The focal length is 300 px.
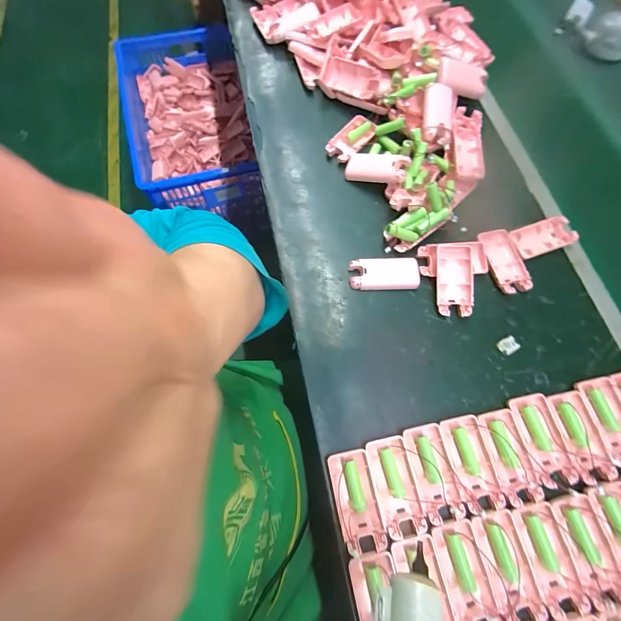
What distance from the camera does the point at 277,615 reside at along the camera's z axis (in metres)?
0.38

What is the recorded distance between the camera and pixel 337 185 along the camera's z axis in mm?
478

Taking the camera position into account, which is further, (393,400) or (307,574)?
(307,574)

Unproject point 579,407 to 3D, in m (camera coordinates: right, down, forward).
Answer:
(0.323, 0.115, 0.371)

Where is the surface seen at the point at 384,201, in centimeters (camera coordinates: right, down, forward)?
(11.3, -16.9, 46.3)

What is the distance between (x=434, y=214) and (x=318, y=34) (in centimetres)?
39.3

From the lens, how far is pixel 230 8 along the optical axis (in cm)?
60.9

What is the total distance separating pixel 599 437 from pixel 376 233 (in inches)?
14.36

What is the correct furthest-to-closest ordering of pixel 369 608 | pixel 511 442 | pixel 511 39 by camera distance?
pixel 511 39 > pixel 511 442 > pixel 369 608

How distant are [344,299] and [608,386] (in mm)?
332

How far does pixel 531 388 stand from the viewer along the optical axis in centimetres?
38.4

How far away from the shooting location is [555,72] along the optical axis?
569 mm

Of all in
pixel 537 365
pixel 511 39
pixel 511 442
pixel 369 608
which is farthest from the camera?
pixel 511 39

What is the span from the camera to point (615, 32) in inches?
21.08

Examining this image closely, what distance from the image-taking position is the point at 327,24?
509mm

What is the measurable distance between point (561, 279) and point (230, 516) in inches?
19.71

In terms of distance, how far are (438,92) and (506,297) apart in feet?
1.06

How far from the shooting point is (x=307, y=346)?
39.5 centimetres

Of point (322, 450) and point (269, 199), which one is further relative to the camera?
point (269, 199)

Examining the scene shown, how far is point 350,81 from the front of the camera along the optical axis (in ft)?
1.62

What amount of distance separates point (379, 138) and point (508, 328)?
349mm

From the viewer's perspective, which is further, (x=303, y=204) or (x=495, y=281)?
(x=303, y=204)

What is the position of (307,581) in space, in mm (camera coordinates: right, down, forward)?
(-4, 366, 421)
